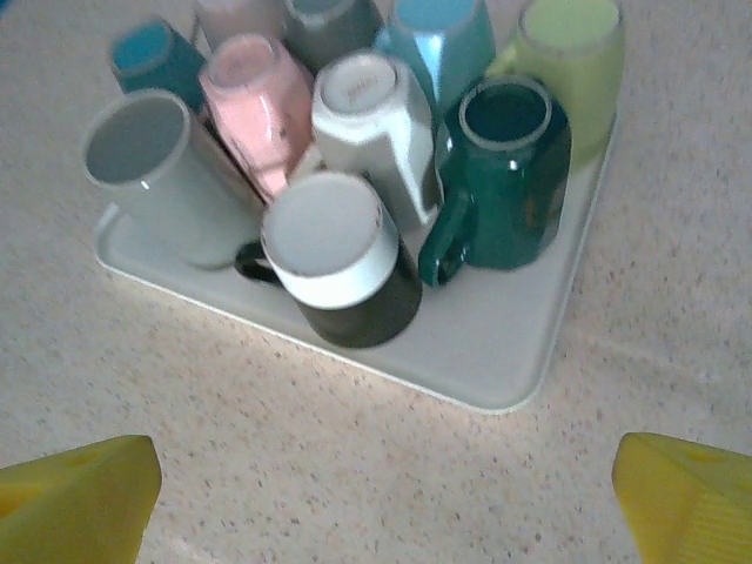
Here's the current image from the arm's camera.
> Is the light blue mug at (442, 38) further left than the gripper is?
No.
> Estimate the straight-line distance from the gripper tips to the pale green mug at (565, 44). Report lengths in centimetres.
Roughly 25.8 centimetres.
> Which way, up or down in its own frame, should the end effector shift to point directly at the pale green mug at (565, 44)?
Up.
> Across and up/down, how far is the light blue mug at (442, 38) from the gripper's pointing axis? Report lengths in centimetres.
Right 3.7 centimetres and up 8.5 centimetres.
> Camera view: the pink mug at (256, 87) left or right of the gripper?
Left.
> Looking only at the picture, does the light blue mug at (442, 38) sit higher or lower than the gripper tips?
Higher.
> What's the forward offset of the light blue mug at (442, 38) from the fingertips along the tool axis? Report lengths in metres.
Roughly 0.248 metres.
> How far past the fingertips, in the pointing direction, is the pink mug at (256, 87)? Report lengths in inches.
Roughly 9.3 inches.
